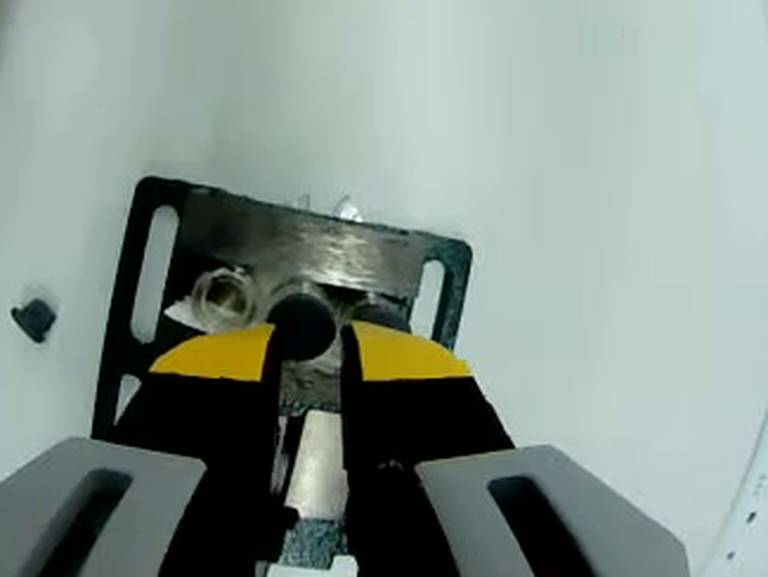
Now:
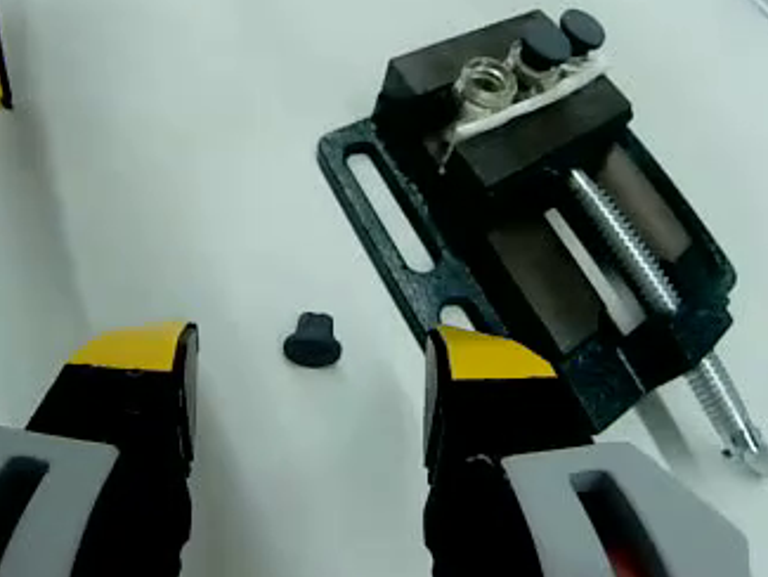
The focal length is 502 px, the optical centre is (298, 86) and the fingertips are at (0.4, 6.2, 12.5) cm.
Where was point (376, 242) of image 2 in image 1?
[120, 292]
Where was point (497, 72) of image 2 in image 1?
[249, 286]
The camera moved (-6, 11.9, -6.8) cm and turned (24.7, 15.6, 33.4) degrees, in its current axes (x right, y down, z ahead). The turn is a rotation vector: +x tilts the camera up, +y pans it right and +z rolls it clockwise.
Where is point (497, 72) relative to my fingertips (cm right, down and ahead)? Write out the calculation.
Match in image 1: (249, 286)
Lens distortion: small
Corrected for the turn = (249, 286) rotated by (-24.7, -15.6, -33.4) degrees = (317, 654)
Parallax in y = 654 − 72 = 582 px
Pixels from centre = 654 − 86 = 568 px
Depth = (focal length × move down − pixels from centre × move ahead) ÷ parallax = (502 × 11.9 − 568 × (-6.8)) ÷ 582 = (5973.8 − (-3862.4)) ÷ 582 = 9836.2 ÷ 582 = 16.9 cm
Right of the camera ≈ 7.1 cm
Down from the camera ≈ -0.5 cm
Offset = (right, down, depth) − fingertips = (7.1, -0.5, 16.9) − (0.4, 6.2, 12.5) = (6.7, -6.7, 4.4) cm
If I closed now, would that point be between the fingertips? no
